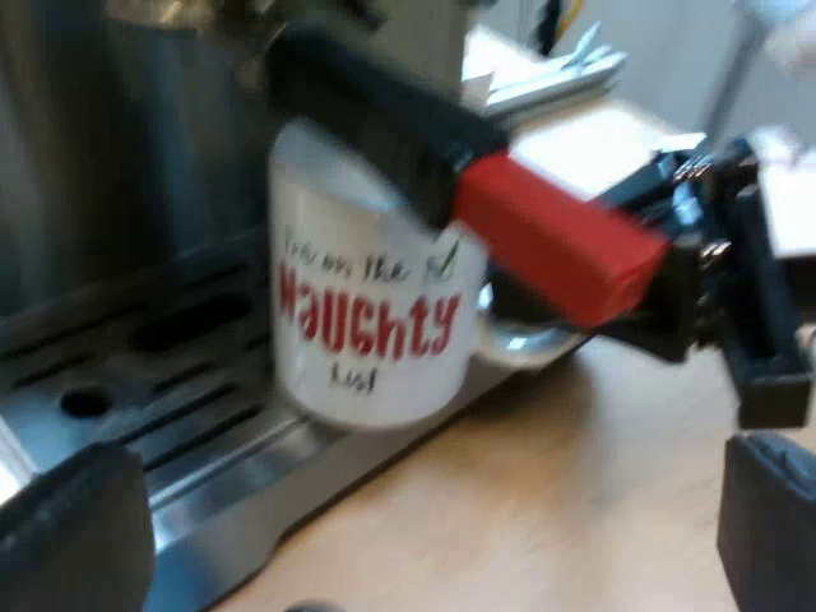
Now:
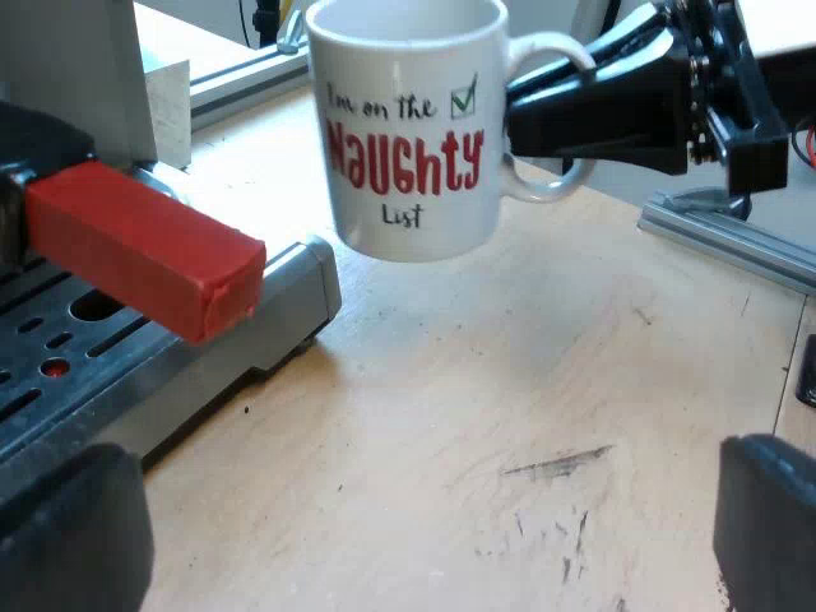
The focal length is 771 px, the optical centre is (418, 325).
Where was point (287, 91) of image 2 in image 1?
[565, 109]
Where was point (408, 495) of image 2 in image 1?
[665, 521]
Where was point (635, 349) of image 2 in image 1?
out of view
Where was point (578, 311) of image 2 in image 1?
out of view
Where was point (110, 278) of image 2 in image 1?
[519, 258]
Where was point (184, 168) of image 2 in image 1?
hidden
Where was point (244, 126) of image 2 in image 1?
[522, 140]
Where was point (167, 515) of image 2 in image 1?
[437, 488]
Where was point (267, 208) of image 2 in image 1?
hidden
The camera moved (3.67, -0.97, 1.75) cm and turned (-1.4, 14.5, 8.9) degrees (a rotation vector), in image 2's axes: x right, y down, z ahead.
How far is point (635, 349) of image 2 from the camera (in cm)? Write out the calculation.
In image 1: out of view, so can't triangulate
Depth ~ 48.2 cm
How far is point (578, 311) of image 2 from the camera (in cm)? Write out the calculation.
In image 1: out of view, so can't triangulate
Depth ~ 50.4 cm
